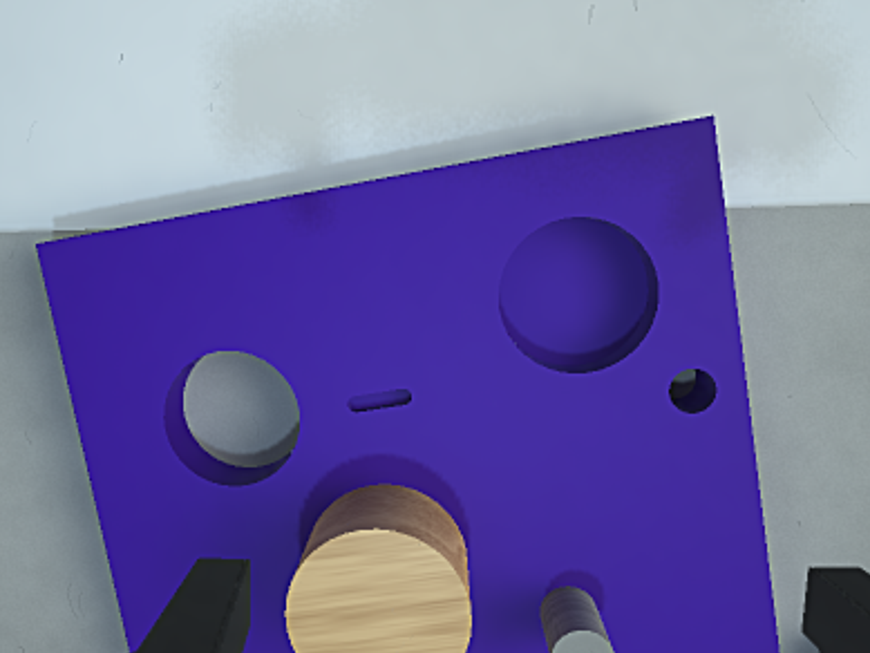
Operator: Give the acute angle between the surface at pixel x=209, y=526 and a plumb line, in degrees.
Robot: 90
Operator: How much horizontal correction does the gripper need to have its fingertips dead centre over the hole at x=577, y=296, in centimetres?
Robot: 3.9
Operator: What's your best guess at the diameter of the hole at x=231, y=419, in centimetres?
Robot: 4.3
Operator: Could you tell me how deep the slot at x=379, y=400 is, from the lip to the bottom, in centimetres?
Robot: 0.4
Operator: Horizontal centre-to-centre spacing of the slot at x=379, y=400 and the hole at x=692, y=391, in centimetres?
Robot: 9.2
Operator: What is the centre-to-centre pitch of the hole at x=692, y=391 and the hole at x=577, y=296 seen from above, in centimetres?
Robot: 4.4
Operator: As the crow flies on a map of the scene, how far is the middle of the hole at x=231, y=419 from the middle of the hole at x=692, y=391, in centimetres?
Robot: 13.9
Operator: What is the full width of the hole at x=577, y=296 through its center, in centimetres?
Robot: 4.6
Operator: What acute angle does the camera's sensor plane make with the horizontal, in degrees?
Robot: 8
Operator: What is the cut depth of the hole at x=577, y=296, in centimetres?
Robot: 1.3
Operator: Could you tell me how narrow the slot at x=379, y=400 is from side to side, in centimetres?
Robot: 0.5
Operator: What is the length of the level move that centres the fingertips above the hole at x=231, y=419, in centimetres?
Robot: 7.7
